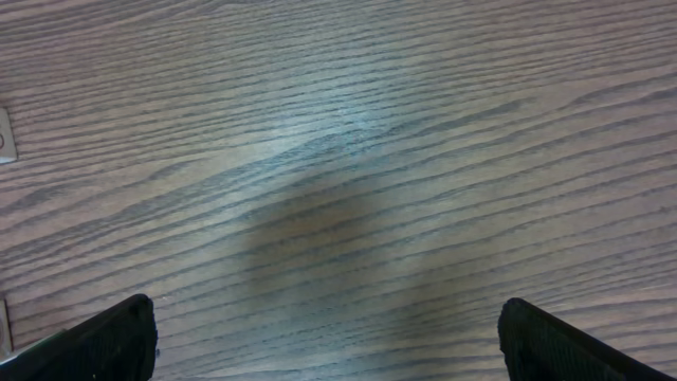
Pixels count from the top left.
**Question:** what depth is the surface at (57, 245) at
Roughly is fine.
**Answer:** 0.19 metres

**Question:** Looking from the camera, how much further away is the surface at (608, 336) than the surface at (128, 364)? Roughly is fine.
**Answer:** 0.11 metres

**Question:** At what distance from the camera does the surface at (622, 30) appear? Roughly is fine.
**Answer:** 0.19 metres

**Question:** Distance, the surface at (622, 30) to the surface at (383, 362)? Roughly is fine.
**Answer:** 0.23 metres

